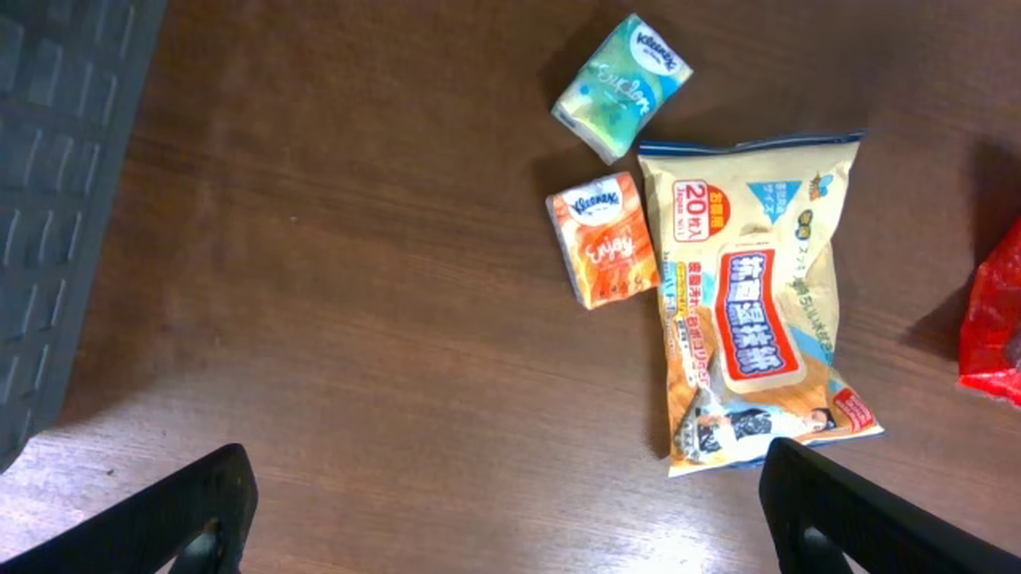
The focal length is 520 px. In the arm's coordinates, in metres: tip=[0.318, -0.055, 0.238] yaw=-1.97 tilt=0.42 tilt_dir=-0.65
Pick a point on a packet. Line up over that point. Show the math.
Packet: pixel (745, 200)
Spot straight below the gripper: (468, 318)
Gap right in the image ≈ 0.168 m
Gap up in the image ≈ 0.077 m
Image right, in the arm's axes = (cos(yaw), sin(yaw)) = (cos(-1.97), sin(-1.97)) = (-0.389, -0.921)
Image up, in the arm's axes = (-sin(yaw), cos(yaw)) = (0.921, -0.389)
Move = gap right × image right + gap up × image up = 0.168 × (-0.389, -0.921) + 0.077 × (0.921, -0.389) = (0.006, -0.185) m
Target = tip + move = (0.318, -0.055) + (0.006, -0.185) = (0.324, -0.240) m
Length of the move = √(0.006² + (-0.185)²) = 0.185 m
Lined up to begin with (within 0.02 m)? 0.185 ≥ 0.02, so no
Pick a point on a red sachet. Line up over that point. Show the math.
Red sachet: pixel (991, 329)
Spot straight below the gripper: (468, 318)
Gap right in the image ≈ 0.362 m
Gap up in the image ≈ -0.005 m
Image right, in the arm's axes = (cos(yaw), sin(yaw)) = (cos(-1.97), sin(-1.97)) = (-0.389, -0.921)
Image up, in the arm's axes = (-sin(yaw), cos(yaw)) = (0.921, -0.389)
Move = gap right × image right + gap up × image up = 0.362 × (-0.389, -0.921) + (-0.005) × (0.921, -0.389) = (-0.145, -0.331) m
Target = tip + move = (0.318, -0.055) + (-0.145, -0.331) = (0.173, -0.386) m
Length of the move = √((-0.145)² + (-0.331)²) = 0.361 m
Lined up to begin with (within 0.02 m)? 0.361 ≥ 0.02, so no
